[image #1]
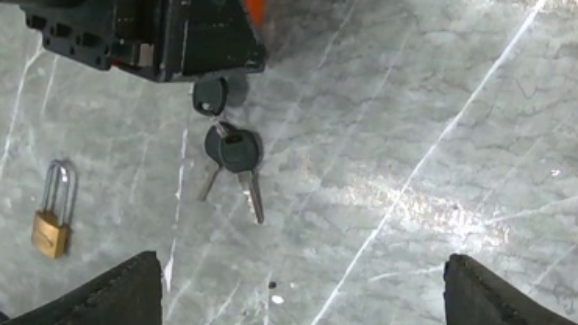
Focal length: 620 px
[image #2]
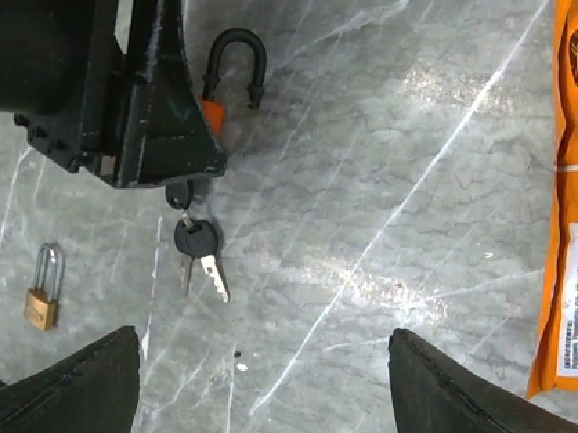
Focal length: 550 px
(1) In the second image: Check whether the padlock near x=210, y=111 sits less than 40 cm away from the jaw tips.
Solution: yep
